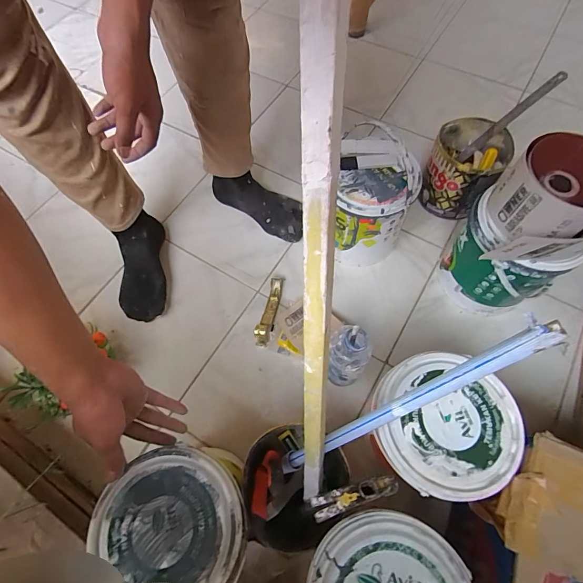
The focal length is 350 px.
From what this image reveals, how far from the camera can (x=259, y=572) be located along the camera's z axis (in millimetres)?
536

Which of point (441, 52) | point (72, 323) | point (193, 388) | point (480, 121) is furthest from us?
point (441, 52)

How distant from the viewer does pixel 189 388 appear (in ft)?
2.209

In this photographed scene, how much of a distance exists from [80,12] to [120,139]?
1271 mm

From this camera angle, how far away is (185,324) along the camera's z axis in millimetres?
734

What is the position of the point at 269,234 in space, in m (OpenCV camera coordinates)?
(-0.051, -0.133, 0.807)

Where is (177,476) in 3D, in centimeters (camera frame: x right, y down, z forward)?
(-14.3, 23.3, 43.6)

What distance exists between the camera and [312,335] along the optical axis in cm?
30.6

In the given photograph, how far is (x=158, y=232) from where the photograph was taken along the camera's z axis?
78.6 centimetres

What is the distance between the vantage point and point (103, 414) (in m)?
0.399

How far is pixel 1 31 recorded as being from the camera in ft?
1.289

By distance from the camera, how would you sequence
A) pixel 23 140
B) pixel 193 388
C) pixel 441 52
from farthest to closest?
pixel 441 52
pixel 193 388
pixel 23 140

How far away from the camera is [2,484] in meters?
0.517

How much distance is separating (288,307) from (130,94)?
451 millimetres

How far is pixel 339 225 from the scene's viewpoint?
0.661 m

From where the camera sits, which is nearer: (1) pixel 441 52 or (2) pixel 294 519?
(2) pixel 294 519

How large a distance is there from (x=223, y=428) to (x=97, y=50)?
1.467 meters

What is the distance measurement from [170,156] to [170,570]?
0.891 metres

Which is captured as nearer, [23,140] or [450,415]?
[450,415]

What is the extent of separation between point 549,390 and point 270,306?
1.841ft

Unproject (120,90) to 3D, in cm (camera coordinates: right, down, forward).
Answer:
(-20.3, -23.7, 41.1)

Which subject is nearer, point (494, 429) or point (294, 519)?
point (494, 429)

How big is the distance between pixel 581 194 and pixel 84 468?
90.0 centimetres
